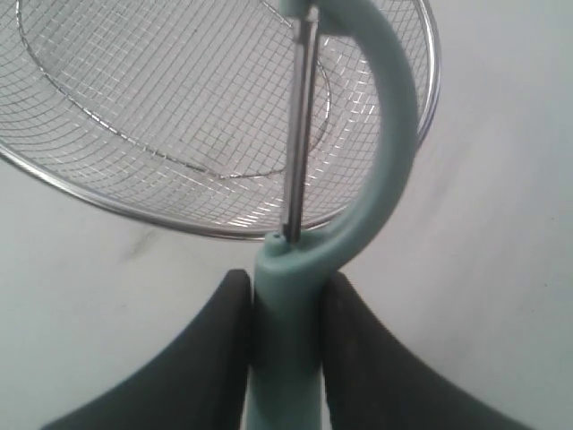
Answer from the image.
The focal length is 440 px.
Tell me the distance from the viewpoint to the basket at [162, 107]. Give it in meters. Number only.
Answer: 0.280
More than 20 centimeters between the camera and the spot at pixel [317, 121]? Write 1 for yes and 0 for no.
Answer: 1
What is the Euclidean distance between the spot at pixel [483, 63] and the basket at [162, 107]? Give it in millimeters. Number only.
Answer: 216
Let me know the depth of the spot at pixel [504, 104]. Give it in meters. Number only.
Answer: 0.297
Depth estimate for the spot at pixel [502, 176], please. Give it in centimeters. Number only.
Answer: 28.7
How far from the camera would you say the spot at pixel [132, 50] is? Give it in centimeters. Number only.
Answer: 28.6
